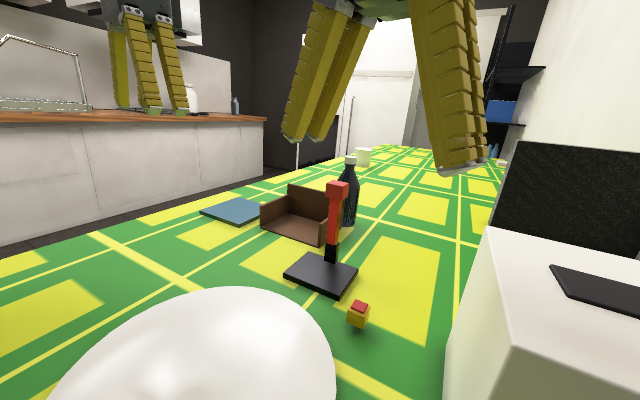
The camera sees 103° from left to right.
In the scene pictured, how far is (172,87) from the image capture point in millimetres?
304

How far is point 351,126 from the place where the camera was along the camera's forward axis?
9.835ft

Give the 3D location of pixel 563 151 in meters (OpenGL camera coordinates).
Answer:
(0.592, 0.118, -0.622)

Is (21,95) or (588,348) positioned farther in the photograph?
(21,95)

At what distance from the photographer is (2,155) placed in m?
1.65

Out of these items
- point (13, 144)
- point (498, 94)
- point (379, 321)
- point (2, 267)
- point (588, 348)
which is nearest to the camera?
point (588, 348)

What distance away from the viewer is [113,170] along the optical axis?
7.262 feet

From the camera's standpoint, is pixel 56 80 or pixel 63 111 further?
pixel 56 80

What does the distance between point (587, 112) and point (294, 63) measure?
11.627 ft

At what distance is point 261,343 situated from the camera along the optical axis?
0.30 metres

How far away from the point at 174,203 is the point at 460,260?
2.80 metres

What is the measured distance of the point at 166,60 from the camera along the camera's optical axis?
0.988 feet

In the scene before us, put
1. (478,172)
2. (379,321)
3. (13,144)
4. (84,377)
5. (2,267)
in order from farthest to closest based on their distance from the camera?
1. (13,144)
2. (478,172)
3. (2,267)
4. (379,321)
5. (84,377)

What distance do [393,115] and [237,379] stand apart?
285.4 cm

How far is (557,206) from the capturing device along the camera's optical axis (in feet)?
2.15

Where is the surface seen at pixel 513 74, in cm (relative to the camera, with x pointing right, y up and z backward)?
(161.5, 104.7, -213.5)

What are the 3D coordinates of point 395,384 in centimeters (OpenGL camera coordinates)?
(8.5, -20.9, -28.9)

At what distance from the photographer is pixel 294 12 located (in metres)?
3.60

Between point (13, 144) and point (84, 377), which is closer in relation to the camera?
point (84, 377)

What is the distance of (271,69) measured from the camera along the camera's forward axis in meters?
4.00

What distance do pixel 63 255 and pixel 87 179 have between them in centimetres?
216.4

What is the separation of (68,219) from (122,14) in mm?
2515

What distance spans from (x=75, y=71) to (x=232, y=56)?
1990 mm
